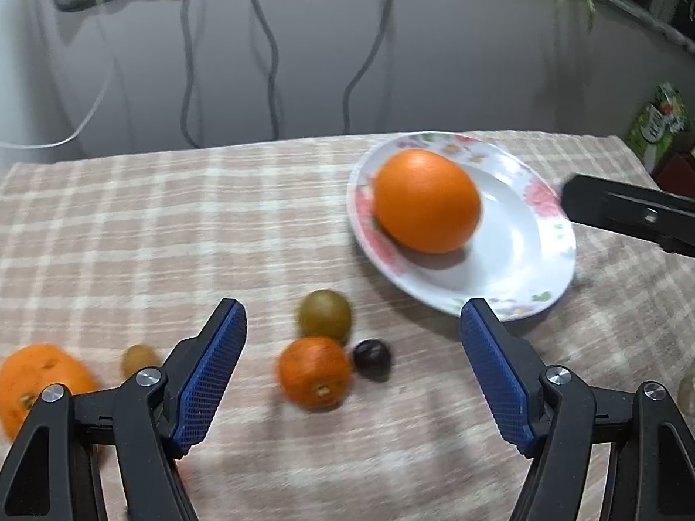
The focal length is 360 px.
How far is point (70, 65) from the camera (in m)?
0.349
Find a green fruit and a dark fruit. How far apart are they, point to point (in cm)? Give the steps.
Green fruit: pixel (326, 315), depth ≈ 19.2 cm
Dark fruit: pixel (372, 360), depth ≈ 18.4 cm
Gap across the image ≈ 3.5 cm
Depth gap = 19.2 - 18.4 = 0.8 cm
Distance = √(gap across the image² + depth gap²) = √(3.5² + 0.8²) = 3.6 cm
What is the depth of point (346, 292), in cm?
23.2
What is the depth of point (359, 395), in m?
0.185
